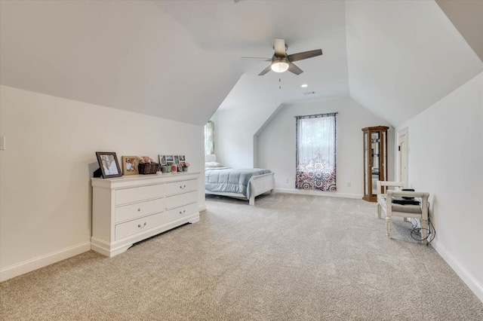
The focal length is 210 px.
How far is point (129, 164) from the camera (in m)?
2.89
